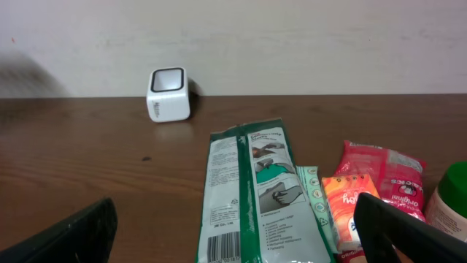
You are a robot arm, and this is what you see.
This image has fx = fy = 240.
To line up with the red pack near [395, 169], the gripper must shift right.
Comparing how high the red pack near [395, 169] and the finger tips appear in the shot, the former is higher.
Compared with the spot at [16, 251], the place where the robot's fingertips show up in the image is higher.
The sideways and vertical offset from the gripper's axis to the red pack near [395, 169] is 20 cm right and 9 cm down.
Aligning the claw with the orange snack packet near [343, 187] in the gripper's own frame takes 12 cm right and 9 cm down.
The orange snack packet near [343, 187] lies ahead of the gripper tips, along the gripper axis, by 14 cm.
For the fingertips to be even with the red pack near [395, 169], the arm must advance 18 cm.
